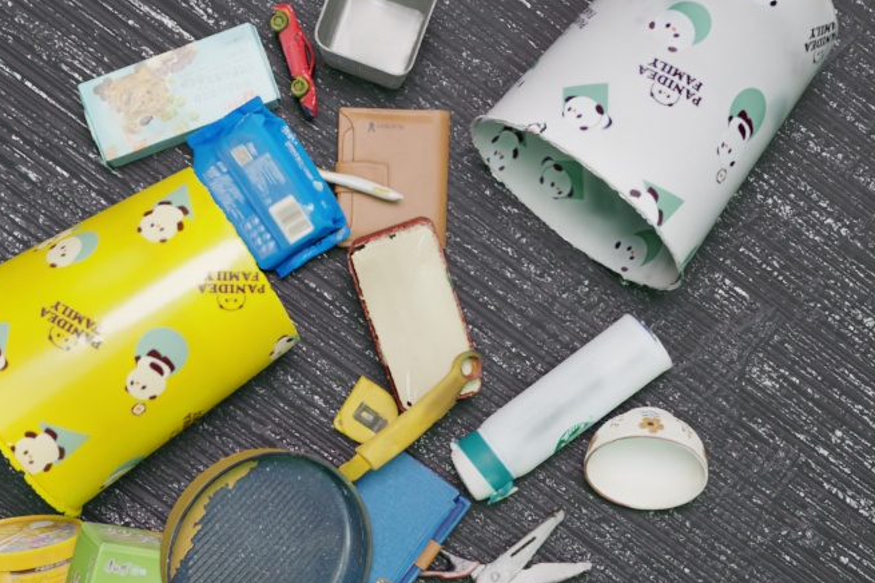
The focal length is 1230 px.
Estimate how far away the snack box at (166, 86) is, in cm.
113.9
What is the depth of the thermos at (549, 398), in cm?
116.4
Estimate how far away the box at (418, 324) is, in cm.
113.2
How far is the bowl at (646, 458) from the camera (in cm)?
116.1
